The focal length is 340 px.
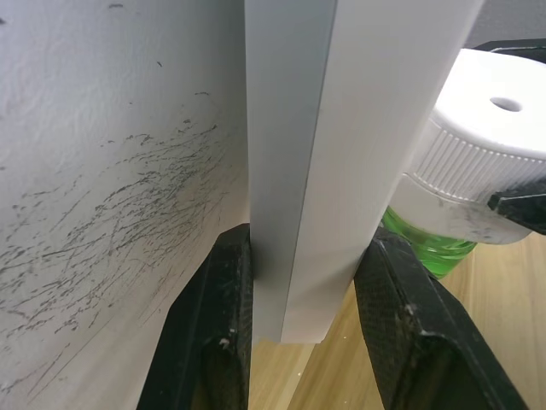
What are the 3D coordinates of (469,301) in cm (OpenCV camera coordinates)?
(22.0, 10.8, 37.1)

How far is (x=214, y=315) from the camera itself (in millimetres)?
63

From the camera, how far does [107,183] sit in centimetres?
7.5

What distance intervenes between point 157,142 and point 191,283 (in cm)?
3.5

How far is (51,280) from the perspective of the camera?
0.244ft

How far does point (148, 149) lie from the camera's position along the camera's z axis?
80 millimetres

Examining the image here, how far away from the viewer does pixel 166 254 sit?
4.30 inches

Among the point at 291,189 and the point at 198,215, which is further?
the point at 198,215

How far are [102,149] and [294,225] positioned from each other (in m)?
0.044

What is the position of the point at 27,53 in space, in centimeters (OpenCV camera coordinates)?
(-4.4, -2.7, 6.0)

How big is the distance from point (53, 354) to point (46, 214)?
0.143 feet

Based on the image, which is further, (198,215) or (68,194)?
(198,215)

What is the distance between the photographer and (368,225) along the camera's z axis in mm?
73

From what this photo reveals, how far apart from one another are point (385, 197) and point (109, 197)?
0.061m

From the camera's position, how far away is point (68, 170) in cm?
6.7

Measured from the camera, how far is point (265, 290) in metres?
0.091

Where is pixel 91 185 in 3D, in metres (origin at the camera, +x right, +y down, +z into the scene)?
(-0.039, -0.004, 0.072)

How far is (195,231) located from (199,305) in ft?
0.179

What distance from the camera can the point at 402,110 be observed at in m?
0.057

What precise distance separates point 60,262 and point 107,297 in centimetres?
2.4

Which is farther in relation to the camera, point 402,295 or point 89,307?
point 89,307
